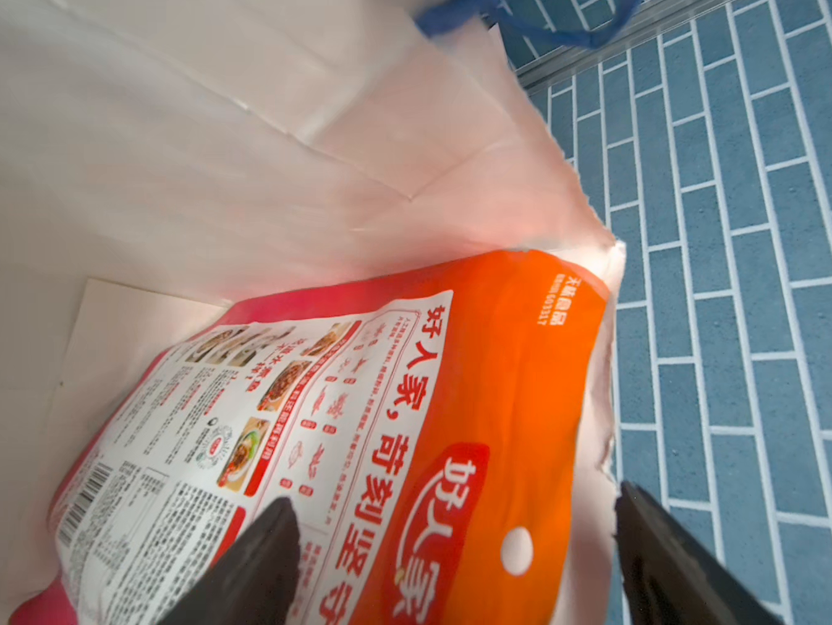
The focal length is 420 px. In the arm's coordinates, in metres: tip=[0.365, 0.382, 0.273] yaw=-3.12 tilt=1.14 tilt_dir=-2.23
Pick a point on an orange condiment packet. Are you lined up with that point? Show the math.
Orange condiment packet: pixel (428, 401)
Spot straight below the gripper: (451, 509)
Error right in the image: about 0.004 m
Error up in the image: about 0.022 m
Image right, in the arm's axes = (cos(yaw), sin(yaw)) = (cos(-3.12), sin(-3.12)) = (-1.000, -0.022)
Image up, in the arm's axes = (-sin(yaw), cos(yaw)) = (0.022, -1.000)
Move = error right * image right + error up * image up = 0.004 * (-1.000, -0.022) + 0.022 * (0.022, -1.000) = (-0.004, -0.022) m
New position = tip + move = (0.365, 0.382) + (-0.004, -0.022) = (0.361, 0.360) m
Length of the move = sqrt((-0.004)^2 + (-0.022)^2) = 0.022 m
Lined up (within 0.02 m)? 0.022 >= 0.02, so no
